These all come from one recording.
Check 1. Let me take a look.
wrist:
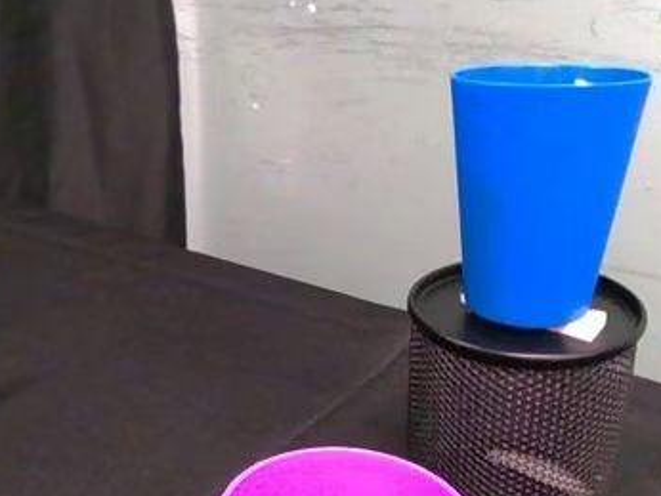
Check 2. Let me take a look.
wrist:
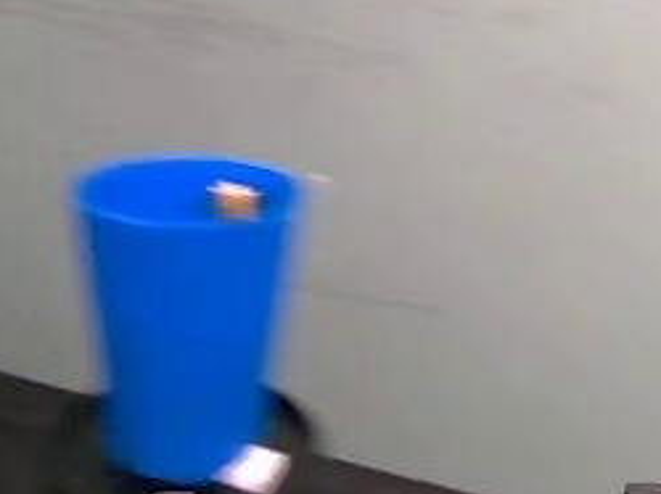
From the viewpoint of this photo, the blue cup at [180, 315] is 27.2 cm away.
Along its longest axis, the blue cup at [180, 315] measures 9.6 cm.
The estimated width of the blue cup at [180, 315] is 5.2 cm.
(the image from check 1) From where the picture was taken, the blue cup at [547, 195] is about 23.2 cm away.
